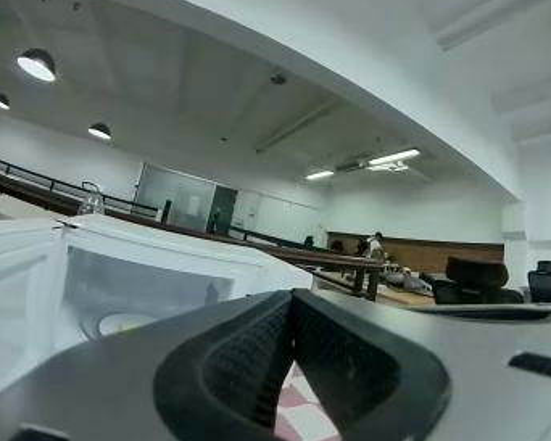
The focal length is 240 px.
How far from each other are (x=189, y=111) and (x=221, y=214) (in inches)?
92.10

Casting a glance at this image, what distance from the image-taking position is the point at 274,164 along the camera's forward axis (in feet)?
18.097

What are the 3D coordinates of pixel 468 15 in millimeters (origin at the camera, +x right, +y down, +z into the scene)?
(1952, -1950, 1460)

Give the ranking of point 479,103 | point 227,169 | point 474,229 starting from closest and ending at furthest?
point 479,103
point 474,229
point 227,169

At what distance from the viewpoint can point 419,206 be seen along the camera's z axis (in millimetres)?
4667

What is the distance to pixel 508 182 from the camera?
8.687 ft

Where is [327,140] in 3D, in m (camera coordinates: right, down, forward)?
(1.122, -1.678, 4.899)

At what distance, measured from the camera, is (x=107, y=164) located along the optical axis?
4327 mm

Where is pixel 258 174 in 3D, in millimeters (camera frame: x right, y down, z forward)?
(-388, -1030, 5436)

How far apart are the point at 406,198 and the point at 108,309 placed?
18.128ft

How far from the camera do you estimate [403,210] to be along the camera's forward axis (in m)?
4.970

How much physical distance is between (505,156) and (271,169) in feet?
14.772

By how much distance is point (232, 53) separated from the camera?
9.271ft

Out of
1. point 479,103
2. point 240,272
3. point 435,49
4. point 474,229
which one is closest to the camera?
point 240,272

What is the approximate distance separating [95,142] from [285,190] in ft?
13.960

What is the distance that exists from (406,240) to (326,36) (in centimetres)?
464.8

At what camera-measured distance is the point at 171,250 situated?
1.256ft

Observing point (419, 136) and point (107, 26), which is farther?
point (107, 26)

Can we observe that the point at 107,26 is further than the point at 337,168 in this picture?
No

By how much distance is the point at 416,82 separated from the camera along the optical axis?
174.5 cm

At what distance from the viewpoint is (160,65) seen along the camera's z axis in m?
3.234

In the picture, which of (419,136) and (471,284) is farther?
(419,136)

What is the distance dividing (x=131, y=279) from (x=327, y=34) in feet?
5.847
